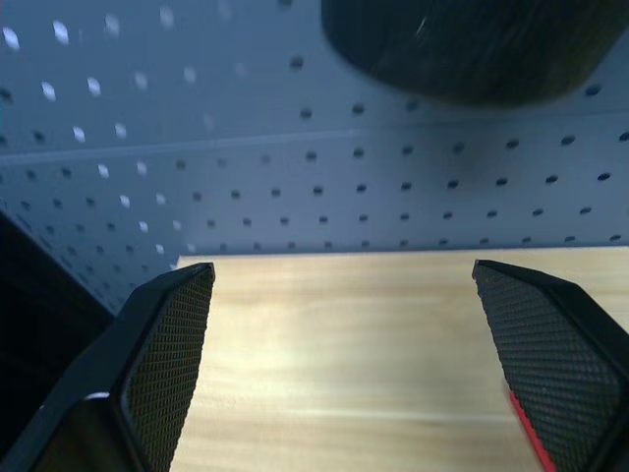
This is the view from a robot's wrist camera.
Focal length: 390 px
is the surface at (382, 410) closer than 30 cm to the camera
Yes
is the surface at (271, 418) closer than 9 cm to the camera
No
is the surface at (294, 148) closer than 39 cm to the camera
Yes
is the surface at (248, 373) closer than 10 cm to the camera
No
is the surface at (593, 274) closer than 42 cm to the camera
Yes
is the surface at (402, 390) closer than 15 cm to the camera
No
